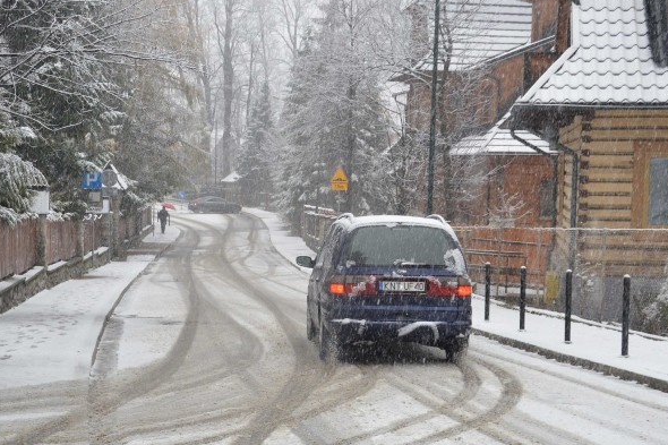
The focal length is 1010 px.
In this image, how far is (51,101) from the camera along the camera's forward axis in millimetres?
25082

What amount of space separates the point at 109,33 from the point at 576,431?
1172 cm

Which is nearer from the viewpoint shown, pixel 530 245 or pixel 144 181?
pixel 530 245

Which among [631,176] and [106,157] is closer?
[631,176]

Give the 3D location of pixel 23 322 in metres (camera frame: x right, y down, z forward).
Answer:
(-4.80, 1.54, 15.52)

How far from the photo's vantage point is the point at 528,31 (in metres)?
38.7

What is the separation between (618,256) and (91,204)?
16.6 meters

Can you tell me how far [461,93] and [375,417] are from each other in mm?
27758

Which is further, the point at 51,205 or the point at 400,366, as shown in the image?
the point at 51,205

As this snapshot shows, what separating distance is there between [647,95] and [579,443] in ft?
44.3

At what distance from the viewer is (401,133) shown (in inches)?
1453

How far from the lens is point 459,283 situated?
38.3 ft

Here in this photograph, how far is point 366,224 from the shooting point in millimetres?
11929

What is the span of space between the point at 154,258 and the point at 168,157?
618cm

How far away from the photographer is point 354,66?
130ft

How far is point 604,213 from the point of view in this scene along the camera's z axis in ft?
69.0

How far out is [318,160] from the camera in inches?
2158

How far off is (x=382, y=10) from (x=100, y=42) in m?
25.4

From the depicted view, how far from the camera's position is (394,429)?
8154mm

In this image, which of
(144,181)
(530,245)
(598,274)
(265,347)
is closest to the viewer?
(265,347)

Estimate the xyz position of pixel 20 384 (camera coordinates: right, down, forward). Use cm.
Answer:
(-310, 160, 993)

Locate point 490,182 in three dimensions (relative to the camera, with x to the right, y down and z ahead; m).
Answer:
(5.27, -1.33, 33.95)

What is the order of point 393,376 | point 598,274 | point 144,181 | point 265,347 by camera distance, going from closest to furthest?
point 393,376, point 265,347, point 598,274, point 144,181
